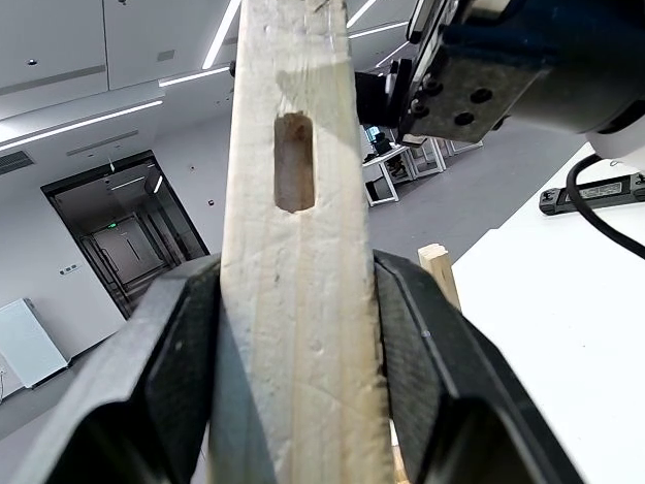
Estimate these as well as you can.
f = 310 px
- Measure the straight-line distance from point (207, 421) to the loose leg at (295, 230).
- 4.8 cm.
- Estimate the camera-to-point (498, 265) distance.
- 55.2 cm.
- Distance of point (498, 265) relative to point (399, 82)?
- 51.1 cm.
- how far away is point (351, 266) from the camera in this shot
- 7.6 cm.
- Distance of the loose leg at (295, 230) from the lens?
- 7.9 cm.
